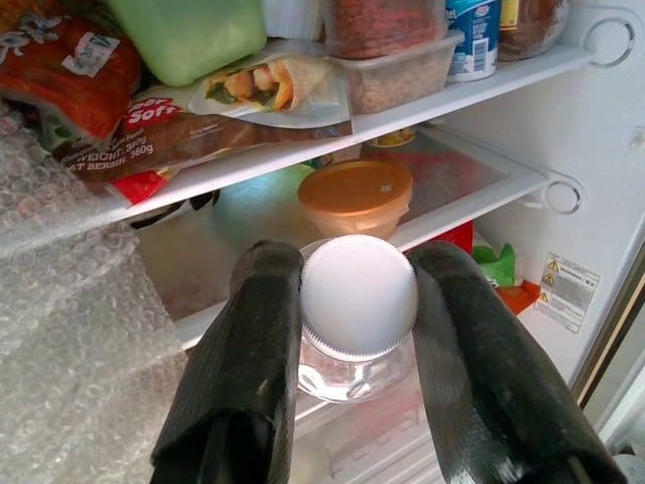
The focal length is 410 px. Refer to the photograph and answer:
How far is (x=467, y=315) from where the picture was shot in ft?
0.222

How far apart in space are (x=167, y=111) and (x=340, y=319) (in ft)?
0.839

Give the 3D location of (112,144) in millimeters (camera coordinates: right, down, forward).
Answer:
(-151, -67, 283)

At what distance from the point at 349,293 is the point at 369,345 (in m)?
0.012

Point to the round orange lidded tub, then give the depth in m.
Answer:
[355, 195], 0.440 m

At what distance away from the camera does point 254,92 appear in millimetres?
293

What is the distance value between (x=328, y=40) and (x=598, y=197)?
375 mm

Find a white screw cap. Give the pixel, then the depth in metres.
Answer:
[357, 304], 0.090 metres

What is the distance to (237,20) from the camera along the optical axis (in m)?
0.303

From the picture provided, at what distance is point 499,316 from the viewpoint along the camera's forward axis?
0.068 meters

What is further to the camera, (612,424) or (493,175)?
(612,424)

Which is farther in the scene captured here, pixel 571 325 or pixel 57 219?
pixel 571 325

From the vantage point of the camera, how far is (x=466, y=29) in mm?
363

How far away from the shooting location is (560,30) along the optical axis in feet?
1.375

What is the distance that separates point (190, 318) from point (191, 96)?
0.213 m

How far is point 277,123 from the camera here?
0.295 metres

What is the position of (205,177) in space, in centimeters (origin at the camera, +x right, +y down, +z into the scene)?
(-8.9, -4.5, 29.4)

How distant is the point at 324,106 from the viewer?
0.304m

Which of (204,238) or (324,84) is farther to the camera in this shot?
(204,238)
